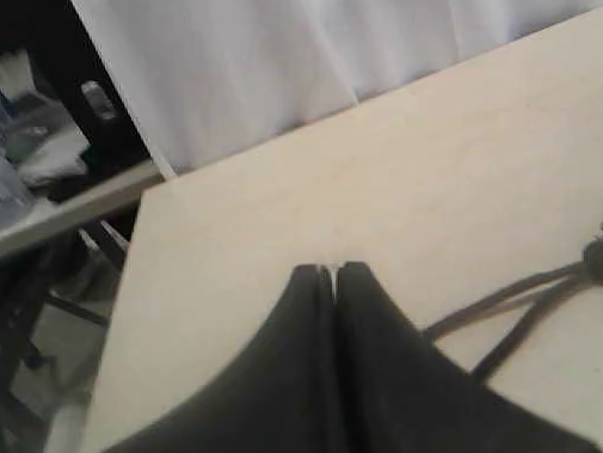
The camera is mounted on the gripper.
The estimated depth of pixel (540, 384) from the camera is 31.4 cm.
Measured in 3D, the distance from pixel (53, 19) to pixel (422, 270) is 63.2 cm.
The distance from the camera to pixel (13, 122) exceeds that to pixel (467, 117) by 48.7 cm.
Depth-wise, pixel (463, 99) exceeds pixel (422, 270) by 17.7 cm.
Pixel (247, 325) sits 44.5 cm from the camera.
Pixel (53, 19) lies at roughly 78.3 cm from the camera.
